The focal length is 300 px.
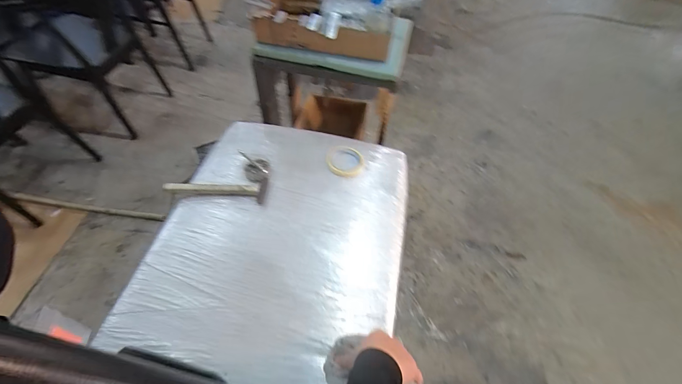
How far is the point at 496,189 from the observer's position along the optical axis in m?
1.643

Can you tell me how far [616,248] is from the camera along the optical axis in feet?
4.724

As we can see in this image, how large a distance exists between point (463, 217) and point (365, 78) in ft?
3.282

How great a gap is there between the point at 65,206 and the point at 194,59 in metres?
1.472

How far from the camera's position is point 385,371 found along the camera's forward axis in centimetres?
37.3

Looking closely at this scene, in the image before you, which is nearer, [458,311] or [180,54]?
[458,311]

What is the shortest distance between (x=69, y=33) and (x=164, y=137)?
23.65 inches

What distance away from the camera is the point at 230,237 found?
63.1 cm

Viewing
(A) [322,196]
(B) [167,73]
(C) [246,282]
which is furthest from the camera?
(B) [167,73]

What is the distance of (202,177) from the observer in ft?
2.393

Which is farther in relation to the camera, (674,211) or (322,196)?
(674,211)

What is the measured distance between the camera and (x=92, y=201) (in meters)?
1.460

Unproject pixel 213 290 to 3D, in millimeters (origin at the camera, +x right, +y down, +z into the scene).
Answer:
(-245, 188, 567)

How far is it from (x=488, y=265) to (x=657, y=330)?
696mm

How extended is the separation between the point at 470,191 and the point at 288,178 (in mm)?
1237

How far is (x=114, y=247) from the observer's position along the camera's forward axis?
1.343 metres

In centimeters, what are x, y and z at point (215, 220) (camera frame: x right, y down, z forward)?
(-27.5, 6.3, 65.2)

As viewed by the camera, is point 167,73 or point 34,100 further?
point 167,73

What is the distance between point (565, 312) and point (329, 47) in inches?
54.51

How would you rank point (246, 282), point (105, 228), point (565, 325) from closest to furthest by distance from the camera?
point (246, 282), point (565, 325), point (105, 228)

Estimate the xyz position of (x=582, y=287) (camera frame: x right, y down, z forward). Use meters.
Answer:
(1.047, 0.414, 1.284)

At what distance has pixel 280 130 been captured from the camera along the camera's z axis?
0.836 metres

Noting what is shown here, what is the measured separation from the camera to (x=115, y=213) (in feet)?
4.710
